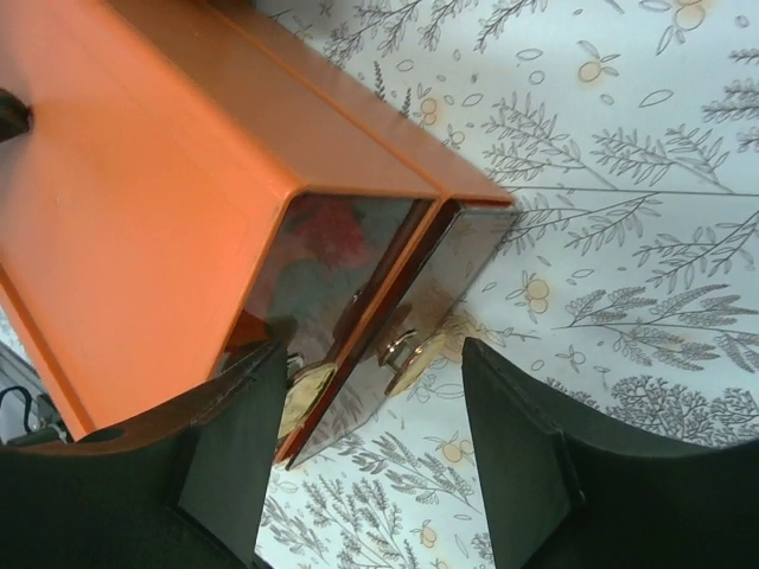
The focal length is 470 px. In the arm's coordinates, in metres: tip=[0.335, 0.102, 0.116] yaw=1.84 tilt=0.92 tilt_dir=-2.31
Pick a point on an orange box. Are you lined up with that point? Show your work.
Orange box: pixel (204, 183)
Spot straight below the gripper: (499, 304)
Error right in the image ≈ -0.023 m
Error up in the image ≈ 0.051 m
Image right, in the arm's axes = (cos(yaw), sin(yaw)) = (cos(1.84), sin(1.84)) = (-0.266, 0.964)
Image up, in the arm's axes = (-sin(yaw), cos(yaw)) = (-0.964, -0.266)
Move = error right × image right + error up × image up = -0.023 × (-0.266, 0.964) + 0.051 × (-0.964, -0.266) = (-0.043, -0.036) m
New position = tip + move = (0.335, 0.102) + (-0.043, -0.036) = (0.292, 0.066) m
Distance to move = √((-0.043)² + (-0.036)²) = 0.056 m
Lined up (within 0.02 m)? 0.056 ≥ 0.02, so no
